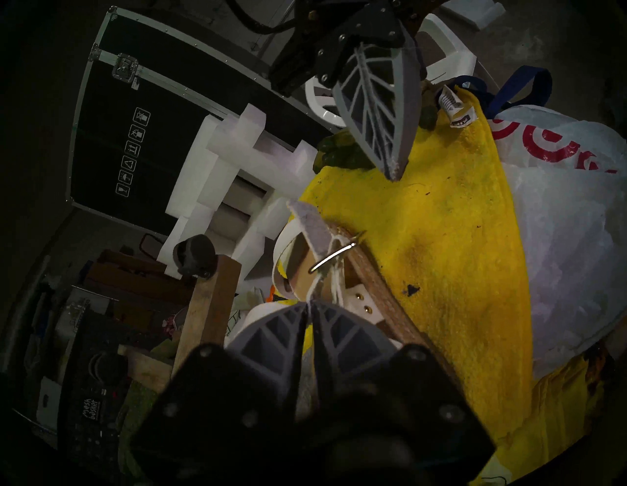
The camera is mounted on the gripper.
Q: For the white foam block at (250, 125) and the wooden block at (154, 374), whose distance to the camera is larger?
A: The white foam block.
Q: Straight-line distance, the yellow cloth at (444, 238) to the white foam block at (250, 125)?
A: 80.7 cm.
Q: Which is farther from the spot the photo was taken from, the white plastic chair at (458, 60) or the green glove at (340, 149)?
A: The white plastic chair.
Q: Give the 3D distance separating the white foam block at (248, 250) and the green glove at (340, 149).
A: 88.2 cm.
